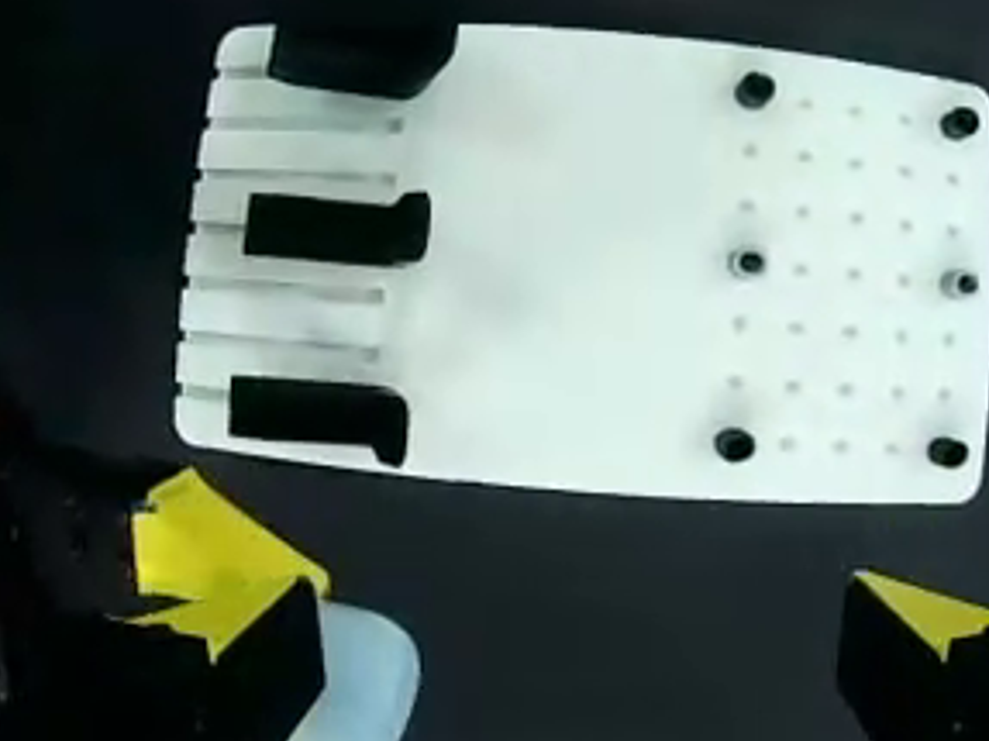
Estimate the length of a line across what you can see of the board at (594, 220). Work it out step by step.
Physical size ≈ 15.7 cm
Endpoints: (574, 489), (609, 32)
Apparent size = √((609 - 574)² + (489 - 32)²) = 458 px
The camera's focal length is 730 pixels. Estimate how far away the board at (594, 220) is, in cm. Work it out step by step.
Distance = focal length · physical size / apparent size = 730 · 15.7 / 458 = 25.0 cm
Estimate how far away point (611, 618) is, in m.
0.244
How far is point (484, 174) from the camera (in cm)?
23.8
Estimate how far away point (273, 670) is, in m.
0.083
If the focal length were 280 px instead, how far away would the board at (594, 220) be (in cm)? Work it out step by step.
Distance = focal length · physical size / apparent size = 280 · 15.7 / 458 = 9.6 cm
